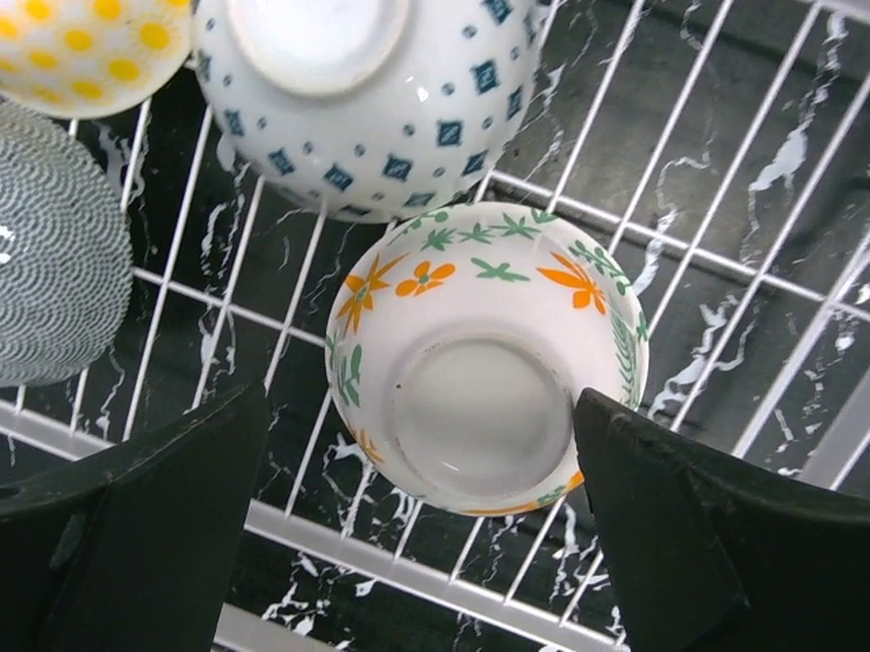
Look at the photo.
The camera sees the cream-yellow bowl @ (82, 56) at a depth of 17.4 cm.
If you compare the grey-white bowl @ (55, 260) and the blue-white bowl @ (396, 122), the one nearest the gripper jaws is the blue-white bowl.
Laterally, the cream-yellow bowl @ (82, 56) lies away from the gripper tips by 11.2 cm left.
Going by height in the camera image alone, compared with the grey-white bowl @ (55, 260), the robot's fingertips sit lower.
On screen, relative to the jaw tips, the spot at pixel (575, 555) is lower.
